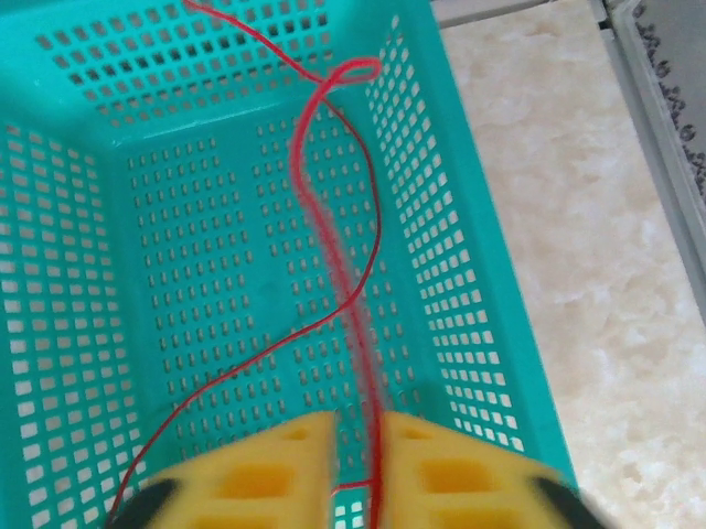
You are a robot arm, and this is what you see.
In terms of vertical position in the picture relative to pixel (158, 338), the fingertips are further down.
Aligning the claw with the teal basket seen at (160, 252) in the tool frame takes 0.137 m left and 0.052 m down.
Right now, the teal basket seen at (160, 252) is 0.261 m from the gripper tips.
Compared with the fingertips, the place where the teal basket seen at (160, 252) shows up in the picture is higher.
